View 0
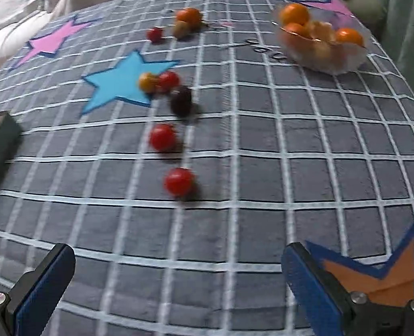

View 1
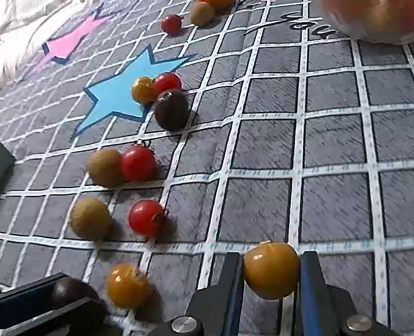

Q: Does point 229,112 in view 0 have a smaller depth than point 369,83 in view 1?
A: No
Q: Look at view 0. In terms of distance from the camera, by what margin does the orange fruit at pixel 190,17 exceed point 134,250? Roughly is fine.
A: 146 millimetres
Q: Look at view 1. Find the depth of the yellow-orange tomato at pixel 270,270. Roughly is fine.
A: 108 millimetres
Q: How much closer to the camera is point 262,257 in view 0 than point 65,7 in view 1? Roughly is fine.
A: 1099 millimetres
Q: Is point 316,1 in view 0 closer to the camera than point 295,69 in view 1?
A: No
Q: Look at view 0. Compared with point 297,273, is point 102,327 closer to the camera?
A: No
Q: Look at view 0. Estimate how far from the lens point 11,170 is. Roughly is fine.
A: 207 millimetres
